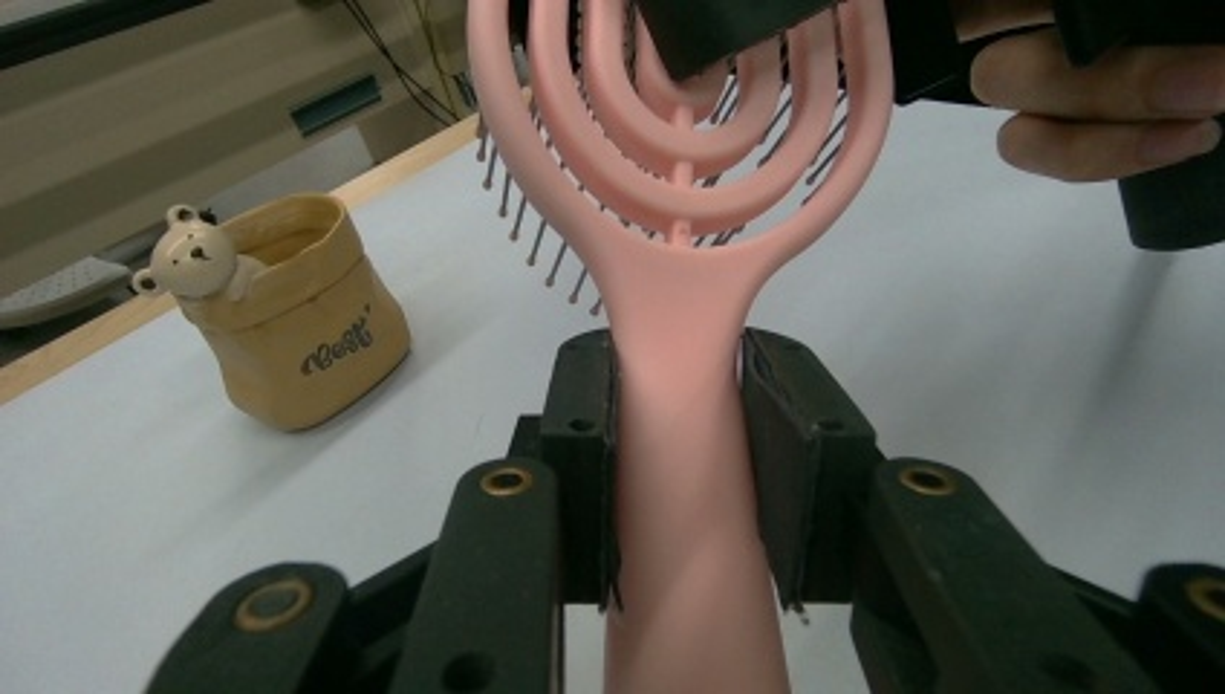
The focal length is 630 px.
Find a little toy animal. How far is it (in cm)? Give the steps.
Location: (197, 267)
Edges: (175, 294), (222, 231)
Span in pixels = √((222 − 175)² + (294 − 231)²) = 79 px
Physical span ≈ 2.8 cm
Distance = focal length × physical span ÷ span in pixels = 630 × 2.8 ÷ 79 = 22.3 cm
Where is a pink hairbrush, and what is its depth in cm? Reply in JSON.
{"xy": [637, 151], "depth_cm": 8.9}
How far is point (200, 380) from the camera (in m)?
0.330
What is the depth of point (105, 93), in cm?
114.5
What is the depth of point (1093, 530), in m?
0.189
